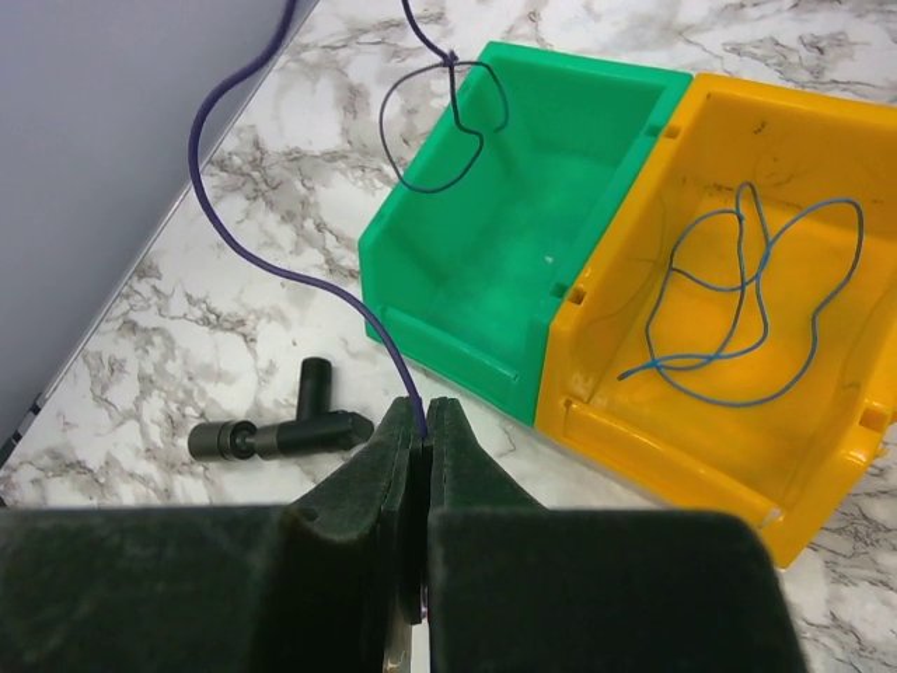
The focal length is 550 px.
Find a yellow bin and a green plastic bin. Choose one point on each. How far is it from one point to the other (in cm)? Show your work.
Yellow bin: pixel (777, 463), depth ~ 25.3 cm
Green plastic bin: pixel (471, 265), depth ~ 35.7 cm
Difference across the image ~ 17.4 cm
Depth difference = 35.7 - 25.3 = 10.4 cm
Total distance = sqrt(difference across the image**2 + depth difference**2) = sqrt(17.4**2 + 10.4**2) = 20.3 cm
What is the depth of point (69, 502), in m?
0.430
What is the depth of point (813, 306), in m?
0.270
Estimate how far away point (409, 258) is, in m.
0.321
